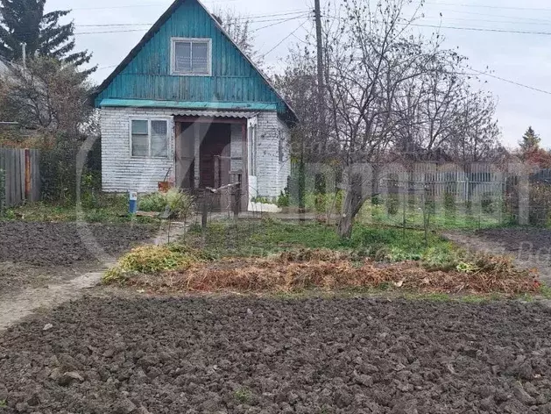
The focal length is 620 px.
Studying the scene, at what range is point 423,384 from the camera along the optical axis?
154 inches

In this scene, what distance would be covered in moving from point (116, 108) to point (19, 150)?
2.88 meters

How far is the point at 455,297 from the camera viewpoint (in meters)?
6.77

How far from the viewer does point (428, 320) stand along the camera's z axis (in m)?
5.53

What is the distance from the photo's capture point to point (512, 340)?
4.85 metres

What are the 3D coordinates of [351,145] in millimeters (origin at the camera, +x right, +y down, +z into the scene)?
(1366, -1106, 11067)

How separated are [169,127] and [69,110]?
681 cm

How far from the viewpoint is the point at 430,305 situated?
6.15m

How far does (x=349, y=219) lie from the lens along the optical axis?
36.1ft

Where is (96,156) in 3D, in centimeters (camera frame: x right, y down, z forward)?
(-502, -142, 1804)

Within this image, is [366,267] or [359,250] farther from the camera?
[359,250]

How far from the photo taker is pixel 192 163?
18.3m

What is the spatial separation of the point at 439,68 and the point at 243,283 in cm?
605

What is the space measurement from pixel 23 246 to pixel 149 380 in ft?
22.7

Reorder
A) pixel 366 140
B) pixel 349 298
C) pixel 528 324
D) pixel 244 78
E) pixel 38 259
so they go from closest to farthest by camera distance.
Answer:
1. pixel 528 324
2. pixel 349 298
3. pixel 38 259
4. pixel 366 140
5. pixel 244 78

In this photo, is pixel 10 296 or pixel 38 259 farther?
pixel 38 259

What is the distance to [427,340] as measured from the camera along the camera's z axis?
4.83 meters

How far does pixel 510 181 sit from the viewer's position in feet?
54.5

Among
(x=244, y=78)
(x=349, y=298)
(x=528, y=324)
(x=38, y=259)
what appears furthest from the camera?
(x=244, y=78)

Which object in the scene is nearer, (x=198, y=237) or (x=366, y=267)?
(x=366, y=267)

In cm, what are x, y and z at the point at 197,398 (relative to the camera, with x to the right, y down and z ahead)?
(-46, 113, 372)

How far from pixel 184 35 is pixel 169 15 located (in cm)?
65

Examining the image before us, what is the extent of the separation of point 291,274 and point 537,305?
9.32 feet
